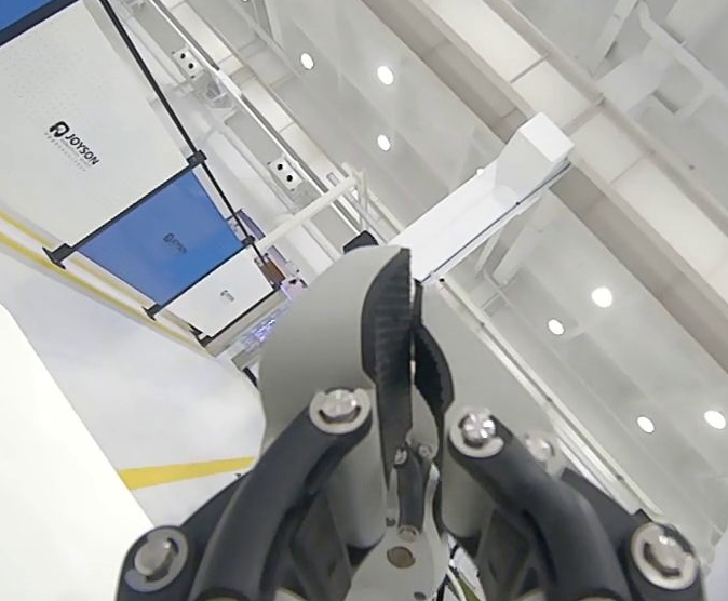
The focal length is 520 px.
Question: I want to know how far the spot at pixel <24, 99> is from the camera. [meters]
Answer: Depth: 2.539 meters.

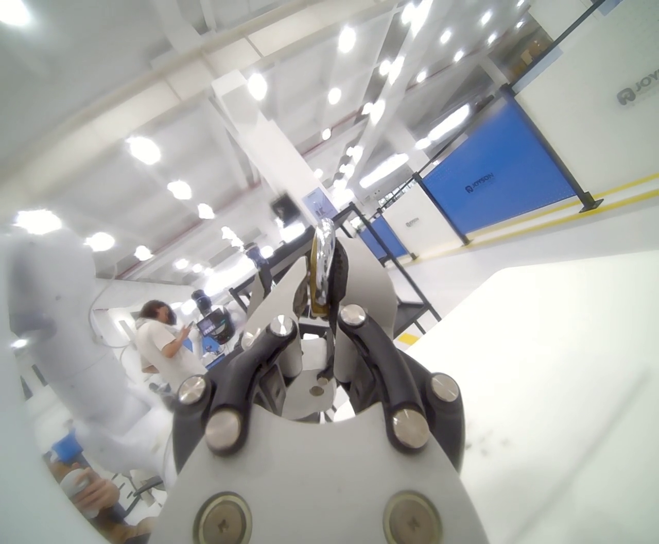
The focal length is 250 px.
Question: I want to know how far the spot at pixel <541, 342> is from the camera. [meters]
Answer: Depth: 0.362 meters.

